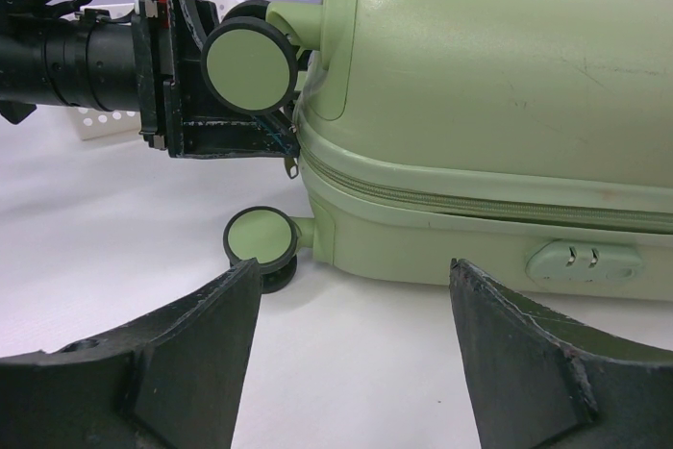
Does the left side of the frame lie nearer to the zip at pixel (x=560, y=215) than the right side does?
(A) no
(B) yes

A

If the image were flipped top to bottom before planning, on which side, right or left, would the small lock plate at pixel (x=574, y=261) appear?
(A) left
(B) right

B

